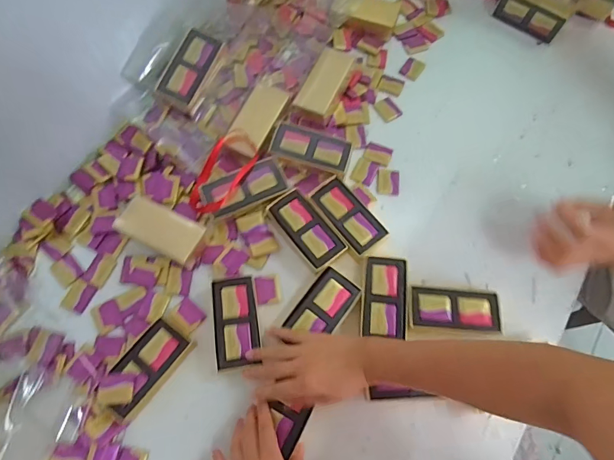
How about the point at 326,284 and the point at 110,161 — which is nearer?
the point at 326,284

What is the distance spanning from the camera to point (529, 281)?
1.703 ft

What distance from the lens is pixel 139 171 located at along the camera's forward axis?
1.821 ft

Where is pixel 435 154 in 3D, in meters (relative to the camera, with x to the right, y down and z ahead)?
(0.205, -0.121, 0.599)

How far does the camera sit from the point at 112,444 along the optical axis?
0.444 meters

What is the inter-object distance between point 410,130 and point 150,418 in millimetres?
551

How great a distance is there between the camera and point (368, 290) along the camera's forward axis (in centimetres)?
48.4

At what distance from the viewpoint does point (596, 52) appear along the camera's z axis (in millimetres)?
659

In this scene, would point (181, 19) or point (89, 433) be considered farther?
point (181, 19)

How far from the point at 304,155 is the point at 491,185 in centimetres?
29.2

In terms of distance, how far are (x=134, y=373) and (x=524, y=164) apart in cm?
62.9

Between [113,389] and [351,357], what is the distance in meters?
0.278

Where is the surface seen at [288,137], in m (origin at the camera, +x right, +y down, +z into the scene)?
(-0.027, -0.136, 0.551)

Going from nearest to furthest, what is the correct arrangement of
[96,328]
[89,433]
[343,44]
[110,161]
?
[89,433] → [96,328] → [110,161] → [343,44]

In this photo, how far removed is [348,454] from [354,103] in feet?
1.665

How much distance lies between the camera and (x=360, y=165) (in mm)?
577

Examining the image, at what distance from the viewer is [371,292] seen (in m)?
0.483

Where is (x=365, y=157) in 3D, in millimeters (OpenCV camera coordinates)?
(90, -113, 583)

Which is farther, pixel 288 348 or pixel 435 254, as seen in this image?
pixel 435 254

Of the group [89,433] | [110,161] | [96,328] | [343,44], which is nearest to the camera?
[89,433]

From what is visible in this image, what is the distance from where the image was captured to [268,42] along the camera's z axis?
0.643m

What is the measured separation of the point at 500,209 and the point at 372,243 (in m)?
0.213

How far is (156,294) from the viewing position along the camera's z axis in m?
0.503
